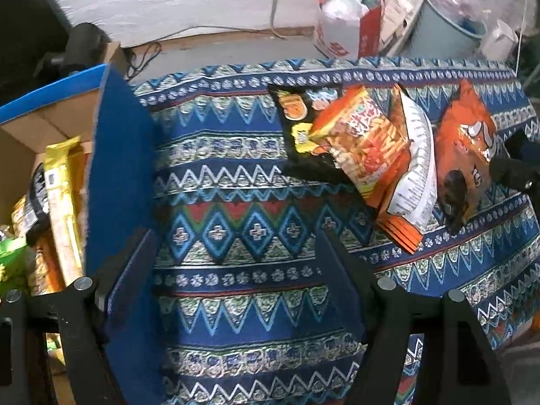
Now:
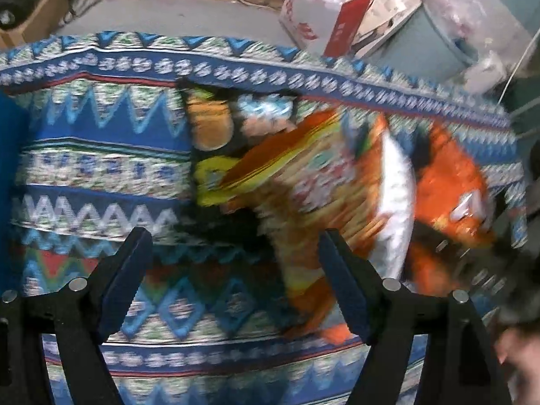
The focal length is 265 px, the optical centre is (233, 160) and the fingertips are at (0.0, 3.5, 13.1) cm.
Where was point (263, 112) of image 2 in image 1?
[321, 97]
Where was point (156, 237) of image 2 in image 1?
[271, 183]
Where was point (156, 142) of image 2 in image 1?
[259, 127]
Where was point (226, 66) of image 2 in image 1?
[292, 77]
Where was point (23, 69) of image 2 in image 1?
[146, 97]
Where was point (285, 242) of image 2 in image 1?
[353, 164]
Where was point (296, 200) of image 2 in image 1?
[352, 131]
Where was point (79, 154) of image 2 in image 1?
[212, 139]
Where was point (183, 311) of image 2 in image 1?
[294, 232]
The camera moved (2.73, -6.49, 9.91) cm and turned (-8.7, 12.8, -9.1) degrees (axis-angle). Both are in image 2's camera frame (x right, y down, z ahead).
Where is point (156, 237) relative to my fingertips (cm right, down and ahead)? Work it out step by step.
Match in image 1: (271, 183)
Lens distortion: small
Without the rotation = (271, 183) rotated by (8.7, -12.8, 9.1) degrees = (211, 144)
Shift in y = 144 - 237 = -93 px
Pixels from centre = 144 - 160 = -16 px
Depth = (focal length · move down - pixels from centre · move ahead) / shift = (265 · (-6.49) - (-16) · 9.91) / (-93) = (-1719.85 - (-158.56)) / (-93) = -1561.29 / (-93) = 16.8 cm
Right of the camera ≈ -5.2 cm
Down from the camera ≈ 5.2 cm
From the fingertips = (right, down, depth) - fingertips = (-5.2, 5.2, 16.8) - (0.0, 3.5, 13.1) = (-5.2, 1.7, 3.7) cm
Between the fingers? no
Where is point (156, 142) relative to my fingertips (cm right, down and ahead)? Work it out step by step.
Match in image 1: (259, 127)
Lens distortion: small
Without the rotation = (259, 127) rotated by (8.7, -12.8, 9.1) degrees = (208, 85)
Shift in y = 85 - 142 = -57 px
Pixels from centre = 85 - 160 = -75 px
Depth = (focal length · move down - pixels from centre · move ahead) / shift = (265 · (-6.49) - (-75) · 9.91) / (-57) = (-1719.85 - (-743.25)) / (-57) = -976.6 / (-57) = 17.1 cm
Right of the camera ≈ -5.2 cm
Down from the camera ≈ -1.2 cm
From the fingertips = (right, down, depth) - fingertips = (-5.2, -1.2, 17.1) - (0.0, 3.5, 13.1) = (-5.2, -4.7, 4.0) cm
Between the fingers? no
